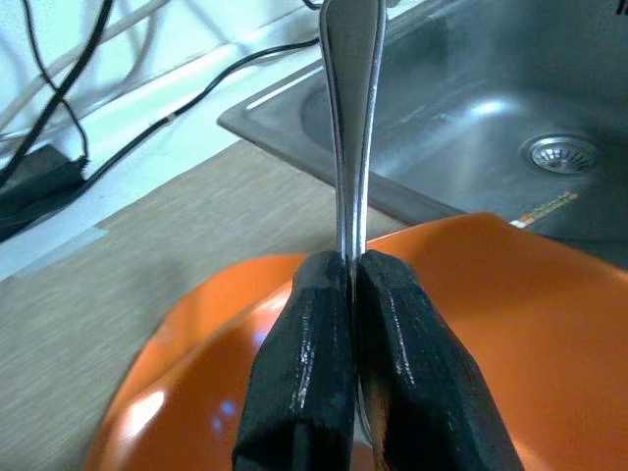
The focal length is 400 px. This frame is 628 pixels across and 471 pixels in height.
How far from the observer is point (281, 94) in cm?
42.0

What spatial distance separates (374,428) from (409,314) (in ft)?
0.070

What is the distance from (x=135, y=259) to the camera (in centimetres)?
27.9

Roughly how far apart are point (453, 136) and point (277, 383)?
0.619 meters

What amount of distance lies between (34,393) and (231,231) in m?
0.147

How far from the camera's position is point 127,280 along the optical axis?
0.873 ft

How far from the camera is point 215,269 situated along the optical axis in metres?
0.258

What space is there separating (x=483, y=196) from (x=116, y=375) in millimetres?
480

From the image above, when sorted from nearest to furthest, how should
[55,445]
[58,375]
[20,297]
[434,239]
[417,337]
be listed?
[417,337]
[434,239]
[55,445]
[58,375]
[20,297]

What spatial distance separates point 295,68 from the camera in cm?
46.5

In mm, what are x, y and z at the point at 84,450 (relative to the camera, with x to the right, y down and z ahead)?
(-116, 104, 193)

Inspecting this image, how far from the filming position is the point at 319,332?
0.067 m

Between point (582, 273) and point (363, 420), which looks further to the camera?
point (582, 273)

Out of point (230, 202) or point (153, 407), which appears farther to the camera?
point (230, 202)

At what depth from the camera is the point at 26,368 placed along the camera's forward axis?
0.231m

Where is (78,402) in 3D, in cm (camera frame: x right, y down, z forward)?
(-12.9, 8.8, 21.0)

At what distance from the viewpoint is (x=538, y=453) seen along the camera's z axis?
0.471 feet

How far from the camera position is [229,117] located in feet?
1.309

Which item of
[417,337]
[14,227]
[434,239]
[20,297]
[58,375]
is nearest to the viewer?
[417,337]

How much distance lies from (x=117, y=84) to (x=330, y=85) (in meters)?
0.372

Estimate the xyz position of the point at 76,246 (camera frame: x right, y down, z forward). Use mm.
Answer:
(-189, 6, 304)

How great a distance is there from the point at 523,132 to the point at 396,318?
636mm

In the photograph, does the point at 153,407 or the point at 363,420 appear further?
the point at 153,407
